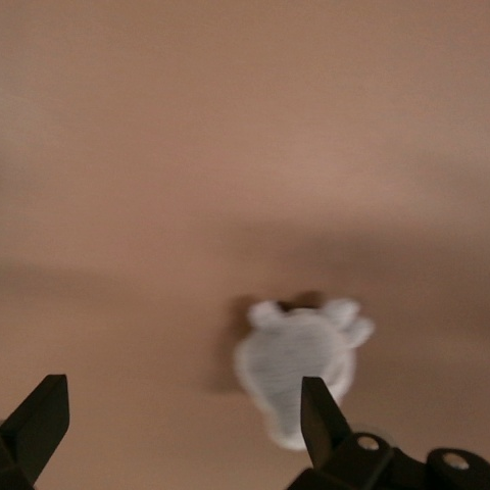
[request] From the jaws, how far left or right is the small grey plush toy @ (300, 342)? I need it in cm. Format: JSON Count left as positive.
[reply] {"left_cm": -8}
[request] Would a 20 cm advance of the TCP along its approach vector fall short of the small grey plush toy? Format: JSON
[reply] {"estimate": false}
